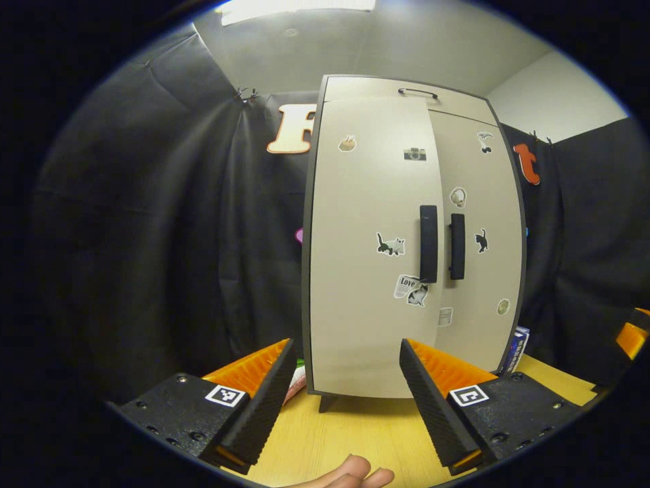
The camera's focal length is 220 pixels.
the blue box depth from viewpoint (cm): 30
